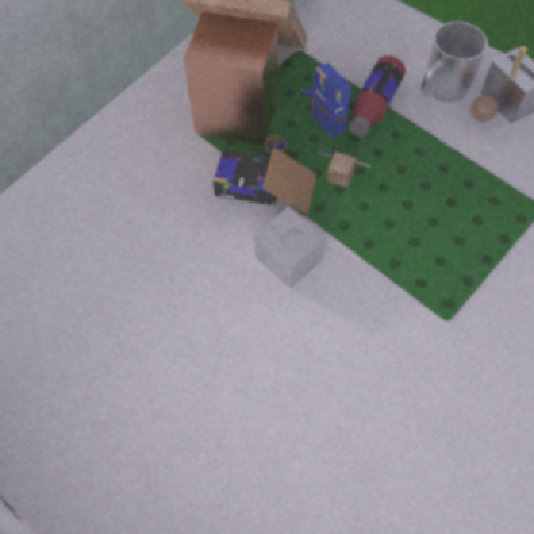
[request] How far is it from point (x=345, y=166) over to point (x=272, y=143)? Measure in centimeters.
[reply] Roughly 13.1 centimeters
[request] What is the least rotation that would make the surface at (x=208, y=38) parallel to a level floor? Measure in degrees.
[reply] Roughly 0°
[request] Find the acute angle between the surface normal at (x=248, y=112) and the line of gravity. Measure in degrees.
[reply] Roughly 90°
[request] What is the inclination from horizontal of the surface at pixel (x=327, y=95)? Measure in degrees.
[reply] Roughly 89°
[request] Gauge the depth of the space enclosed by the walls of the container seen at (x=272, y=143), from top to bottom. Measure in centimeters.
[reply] Roughly 1.6 centimeters
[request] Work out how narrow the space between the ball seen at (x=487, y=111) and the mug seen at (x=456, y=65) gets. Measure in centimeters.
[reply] Roughly 2.4 centimeters
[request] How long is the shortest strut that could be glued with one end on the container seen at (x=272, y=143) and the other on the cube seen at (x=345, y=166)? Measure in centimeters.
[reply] Roughly 7.7 centimeters
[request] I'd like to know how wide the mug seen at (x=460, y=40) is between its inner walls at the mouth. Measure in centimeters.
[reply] Roughly 7.9 centimeters
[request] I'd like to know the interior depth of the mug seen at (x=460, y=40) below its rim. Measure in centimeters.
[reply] Roughly 9.7 centimeters
